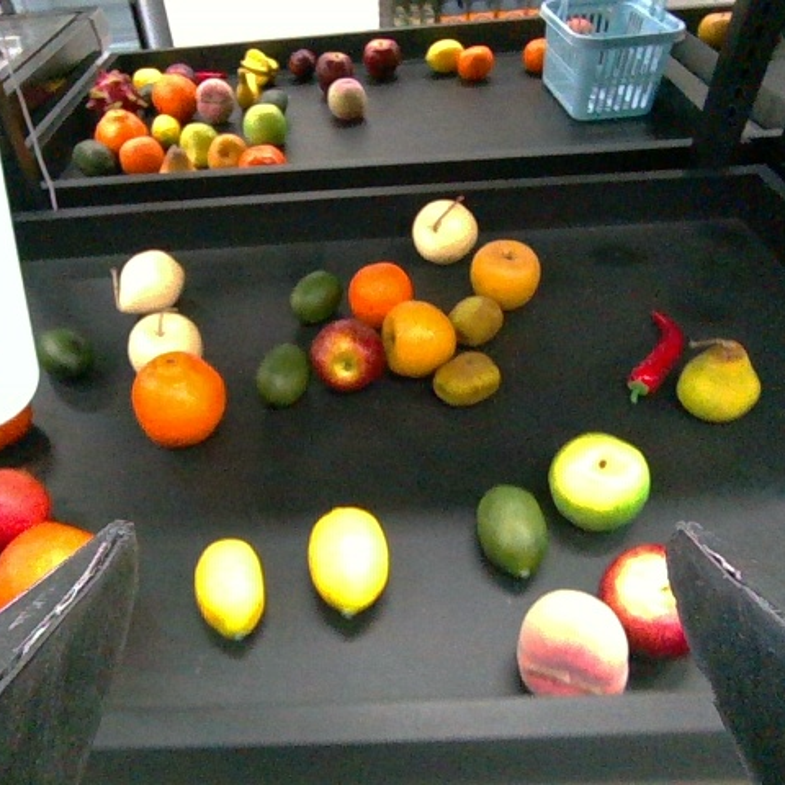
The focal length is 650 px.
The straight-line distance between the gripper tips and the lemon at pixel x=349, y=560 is 17.6in.
